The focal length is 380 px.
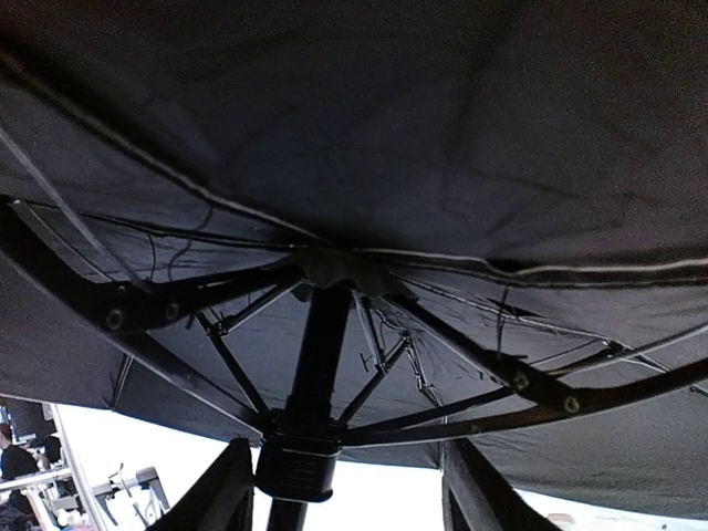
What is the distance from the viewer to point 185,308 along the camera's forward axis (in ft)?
0.289

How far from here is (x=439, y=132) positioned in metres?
0.077

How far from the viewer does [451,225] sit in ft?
0.344

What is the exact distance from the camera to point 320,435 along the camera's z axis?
105 millimetres

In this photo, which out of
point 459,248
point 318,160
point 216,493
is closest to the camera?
point 216,493

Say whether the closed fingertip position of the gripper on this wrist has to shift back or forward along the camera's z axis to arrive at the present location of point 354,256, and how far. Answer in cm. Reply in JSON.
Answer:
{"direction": "forward", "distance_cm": 3.1}

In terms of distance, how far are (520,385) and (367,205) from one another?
0.065m

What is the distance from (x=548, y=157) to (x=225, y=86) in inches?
2.87

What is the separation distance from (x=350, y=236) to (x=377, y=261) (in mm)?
15

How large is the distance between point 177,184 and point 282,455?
0.280 ft

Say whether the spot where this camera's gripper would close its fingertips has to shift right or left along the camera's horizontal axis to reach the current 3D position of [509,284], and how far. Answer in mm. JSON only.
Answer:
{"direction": "right", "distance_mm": 53}

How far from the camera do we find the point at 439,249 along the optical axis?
115mm

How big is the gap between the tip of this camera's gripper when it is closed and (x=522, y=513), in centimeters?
5.0

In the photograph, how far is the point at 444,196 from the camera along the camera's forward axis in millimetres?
96

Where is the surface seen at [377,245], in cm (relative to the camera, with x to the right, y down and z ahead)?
(1.0, -0.5, 12.0)

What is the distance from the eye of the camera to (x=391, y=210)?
0.104 meters

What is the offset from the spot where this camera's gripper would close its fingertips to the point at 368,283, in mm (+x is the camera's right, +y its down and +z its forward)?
(7, -45, 29)

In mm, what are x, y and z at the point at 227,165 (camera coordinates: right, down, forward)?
(-32, -26, 98)

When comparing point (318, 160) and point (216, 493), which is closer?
point (216, 493)

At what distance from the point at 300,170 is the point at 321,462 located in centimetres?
8.2

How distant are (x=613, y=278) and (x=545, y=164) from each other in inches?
2.21

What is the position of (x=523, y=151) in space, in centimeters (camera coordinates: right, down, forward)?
(3.9, -2.5, 7.5)

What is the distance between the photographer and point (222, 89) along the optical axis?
75 millimetres

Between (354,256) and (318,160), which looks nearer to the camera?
(318,160)

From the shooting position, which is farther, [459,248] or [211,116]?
[459,248]

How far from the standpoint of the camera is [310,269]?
0.394 ft

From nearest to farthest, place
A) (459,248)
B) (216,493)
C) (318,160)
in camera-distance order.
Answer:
1. (216,493)
2. (318,160)
3. (459,248)
